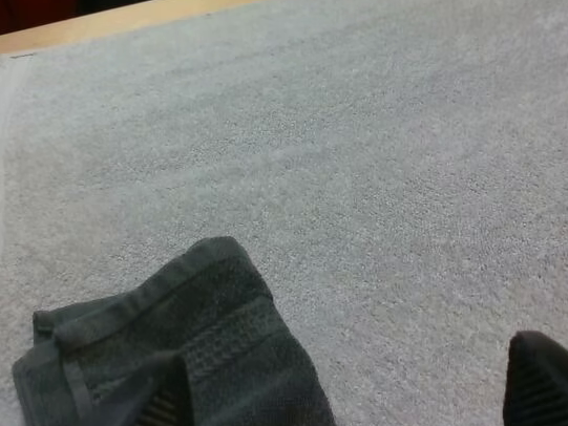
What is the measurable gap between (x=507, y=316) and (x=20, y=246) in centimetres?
25.5

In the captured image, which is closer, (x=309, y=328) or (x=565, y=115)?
(x=309, y=328)

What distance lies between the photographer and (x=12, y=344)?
31.1 cm

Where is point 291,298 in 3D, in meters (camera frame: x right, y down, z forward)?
(0.004, 0.042, 0.311)

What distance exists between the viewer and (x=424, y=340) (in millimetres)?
287

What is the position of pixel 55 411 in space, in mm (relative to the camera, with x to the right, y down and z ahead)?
(-95, 83, 271)

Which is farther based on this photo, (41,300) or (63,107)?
(63,107)

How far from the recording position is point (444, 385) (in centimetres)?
27.1

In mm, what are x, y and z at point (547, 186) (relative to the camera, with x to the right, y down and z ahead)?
(143, -15, 343)

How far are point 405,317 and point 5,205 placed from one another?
0.773 feet

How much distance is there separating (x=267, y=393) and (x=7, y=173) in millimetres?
229

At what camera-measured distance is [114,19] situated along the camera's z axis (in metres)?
0.520

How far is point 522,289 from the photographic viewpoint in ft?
0.985

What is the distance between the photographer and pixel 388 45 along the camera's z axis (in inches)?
17.51

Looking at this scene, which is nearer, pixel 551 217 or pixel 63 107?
pixel 551 217

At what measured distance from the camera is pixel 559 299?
0.294 metres

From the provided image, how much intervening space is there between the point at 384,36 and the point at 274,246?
19.9 cm

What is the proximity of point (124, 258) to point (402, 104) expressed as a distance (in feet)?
0.635

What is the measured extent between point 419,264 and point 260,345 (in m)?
0.094

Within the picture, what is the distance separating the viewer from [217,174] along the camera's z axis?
377 mm

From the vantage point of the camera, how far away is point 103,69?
0.467 m
